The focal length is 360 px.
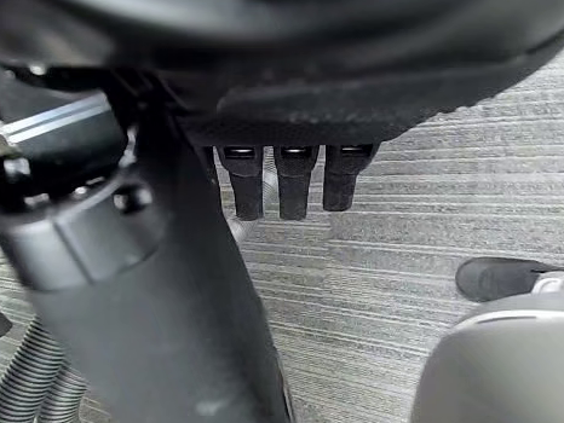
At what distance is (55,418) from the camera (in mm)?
389

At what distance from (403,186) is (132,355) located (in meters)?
0.63

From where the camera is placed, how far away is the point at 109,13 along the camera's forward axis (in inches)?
1.57

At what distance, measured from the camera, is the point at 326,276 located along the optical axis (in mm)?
670

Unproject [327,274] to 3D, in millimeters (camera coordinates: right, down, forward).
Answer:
(83, 118, 670)

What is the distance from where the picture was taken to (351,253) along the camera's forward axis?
2.155 ft

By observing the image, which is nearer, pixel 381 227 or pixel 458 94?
pixel 458 94

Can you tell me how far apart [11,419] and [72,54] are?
0.43 meters

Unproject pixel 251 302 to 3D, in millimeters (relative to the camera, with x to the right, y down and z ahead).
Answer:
(-6, 19, 74)

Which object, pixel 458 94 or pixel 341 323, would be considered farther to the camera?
pixel 341 323

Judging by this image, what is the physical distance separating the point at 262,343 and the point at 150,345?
26 millimetres

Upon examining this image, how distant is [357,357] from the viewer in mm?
623

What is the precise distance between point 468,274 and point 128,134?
618mm

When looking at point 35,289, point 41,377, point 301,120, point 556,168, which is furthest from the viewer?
point 556,168

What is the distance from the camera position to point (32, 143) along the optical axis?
0.05 m

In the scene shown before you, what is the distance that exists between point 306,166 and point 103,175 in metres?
0.09

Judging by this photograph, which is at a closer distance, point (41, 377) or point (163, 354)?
point (163, 354)

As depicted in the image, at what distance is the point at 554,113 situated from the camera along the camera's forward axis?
1.863 feet

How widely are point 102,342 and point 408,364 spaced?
62.8cm

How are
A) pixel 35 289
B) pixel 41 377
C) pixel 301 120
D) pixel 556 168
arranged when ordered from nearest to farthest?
1. pixel 35 289
2. pixel 301 120
3. pixel 41 377
4. pixel 556 168

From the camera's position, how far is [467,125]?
612mm

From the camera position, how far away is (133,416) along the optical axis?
0.205 feet

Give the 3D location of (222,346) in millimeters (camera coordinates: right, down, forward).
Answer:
(-11, 24, 63)
